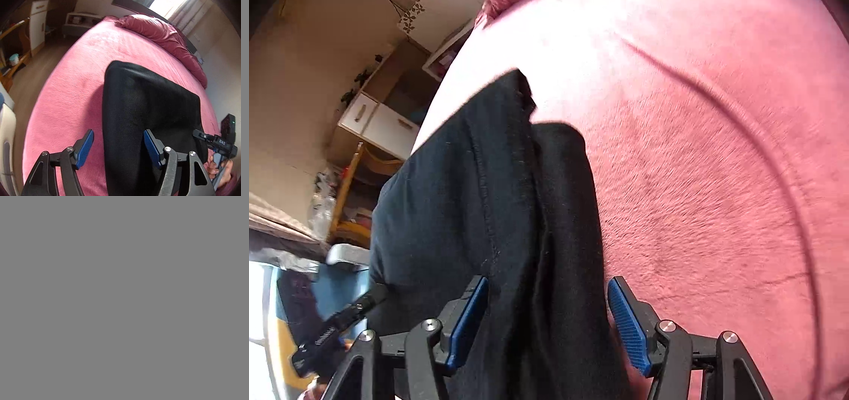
From the look of it, the black pants near (143, 108) are 12.7 cm from the camera.
Measured from the camera, the rumpled maroon duvet near (163, 34) sits behind the point at (153, 110) by 48.9 cm.
The photo places the pink bed near (72, 93) at a depth of 17.1 cm.
The camera sees the point at (132, 92) at a depth of 12.8 cm.
The camera's distance to the point at (167, 127) comes out to 14.3 cm.
The point at (66, 60) appears at a camera distance of 20.8 cm.
